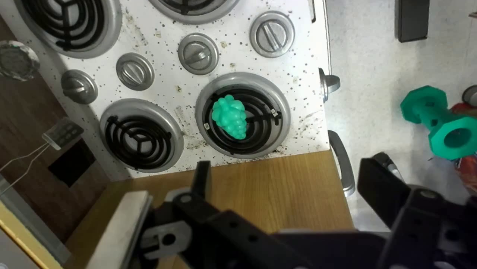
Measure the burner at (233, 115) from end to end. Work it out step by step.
True size ≈ 13.0 cm
Edges: (195, 115), (289, 115)
Apparent size = 289 − 195 = 94 px
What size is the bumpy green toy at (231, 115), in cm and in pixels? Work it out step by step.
True size ≈ 4.8 cm
Edges: (215, 102), (245, 126)
Apparent size = √((245 − 215)² + (126 − 102)²) = 38 px
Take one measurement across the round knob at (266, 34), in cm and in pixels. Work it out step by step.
True size ≈ 5.2 cm
Edges: (250, 34), (294, 34)
Apparent size = 294 − 250 = 44 px
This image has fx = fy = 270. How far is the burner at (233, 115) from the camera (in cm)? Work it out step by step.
Distance from the camera = focal length × true size ÷ apparent size = 270 × 13.0 ÷ 94 = 37.3 cm
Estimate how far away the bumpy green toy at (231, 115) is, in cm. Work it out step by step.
Distance from the camera = focal length × true size ÷ apparent size = 270 × 4.8 ÷ 38 = 34.1 cm
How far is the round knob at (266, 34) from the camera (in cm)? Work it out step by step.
Distance from the camera = focal length × true size ÷ apparent size = 270 × 5.2 ÷ 44 = 31.9 cm
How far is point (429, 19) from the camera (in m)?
0.790
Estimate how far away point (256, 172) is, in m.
0.395
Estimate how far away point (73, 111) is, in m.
0.421
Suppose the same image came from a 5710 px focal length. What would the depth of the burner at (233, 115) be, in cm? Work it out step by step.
Distance from the camera = focal length × true size ÷ apparent size = 5710 × 13.0 ÷ 94 = 789.7 cm
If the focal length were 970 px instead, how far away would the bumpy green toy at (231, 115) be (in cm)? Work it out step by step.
Distance from the camera = focal length × true size ÷ apparent size = 970 × 4.8 ÷ 38 = 122.5 cm
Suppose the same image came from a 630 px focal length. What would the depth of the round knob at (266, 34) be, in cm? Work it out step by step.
Distance from the camera = focal length × true size ÷ apparent size = 630 × 5.2 ÷ 44 = 74.5 cm
